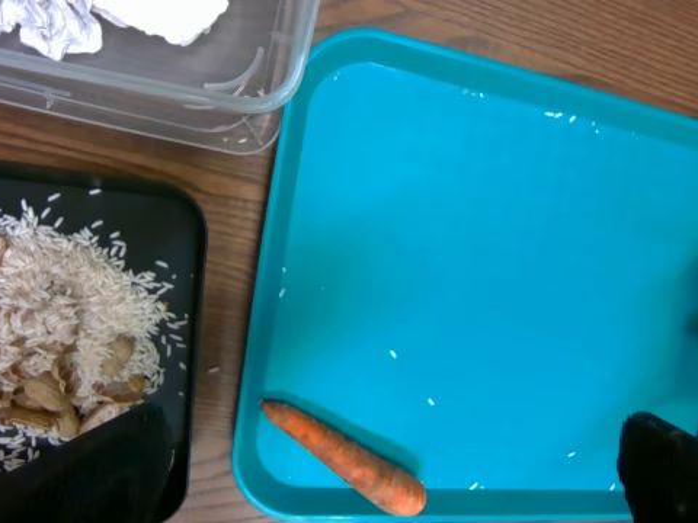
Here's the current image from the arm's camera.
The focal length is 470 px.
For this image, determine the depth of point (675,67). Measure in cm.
around 31.6 cm
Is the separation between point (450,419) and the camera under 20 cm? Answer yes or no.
no
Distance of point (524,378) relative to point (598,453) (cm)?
around 9.7 cm
